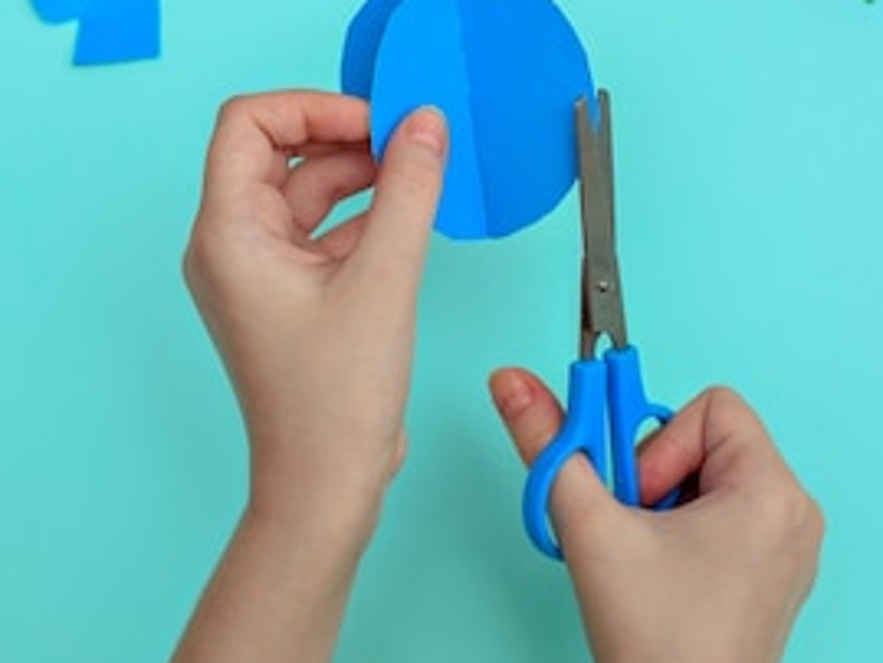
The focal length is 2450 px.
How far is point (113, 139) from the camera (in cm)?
85.6
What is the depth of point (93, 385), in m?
0.824
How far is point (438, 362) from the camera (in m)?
0.814
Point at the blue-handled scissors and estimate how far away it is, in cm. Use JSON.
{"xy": [615, 369], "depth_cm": 71.1}
